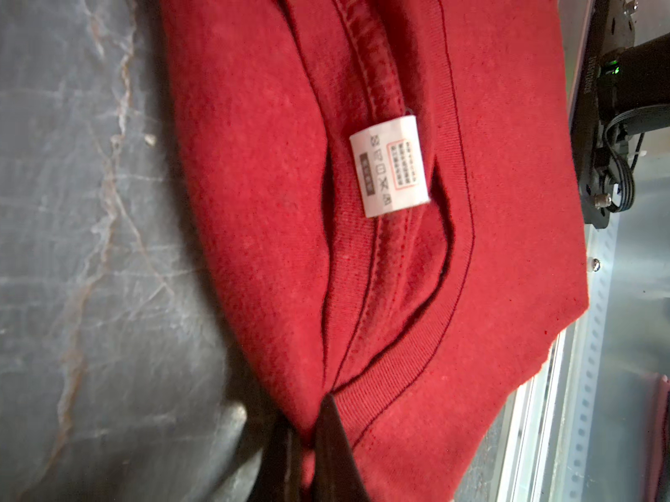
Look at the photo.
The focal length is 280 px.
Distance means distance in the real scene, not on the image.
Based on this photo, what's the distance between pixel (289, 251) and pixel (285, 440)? around 0.047 m
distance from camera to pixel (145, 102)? around 0.071 m
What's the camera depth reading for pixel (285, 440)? around 0.072 m
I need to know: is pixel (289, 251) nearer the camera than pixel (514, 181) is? yes
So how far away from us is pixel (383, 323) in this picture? around 0.102 m
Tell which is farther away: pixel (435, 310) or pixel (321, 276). pixel (435, 310)
